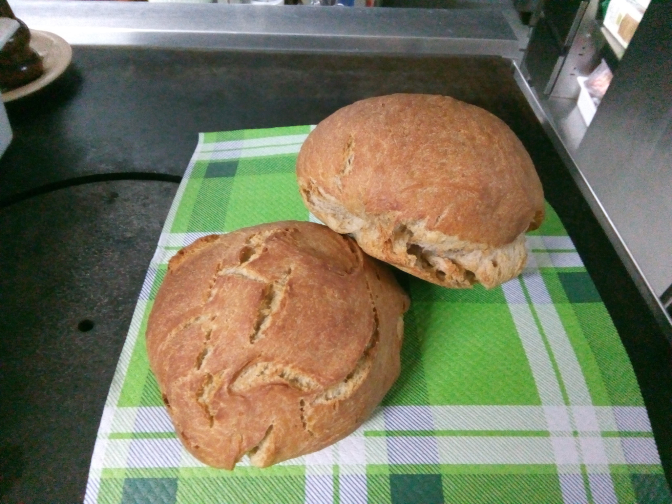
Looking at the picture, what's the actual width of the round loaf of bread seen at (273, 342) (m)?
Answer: Close to 0.200 m.
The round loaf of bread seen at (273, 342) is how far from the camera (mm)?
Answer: I'd say 438 mm.
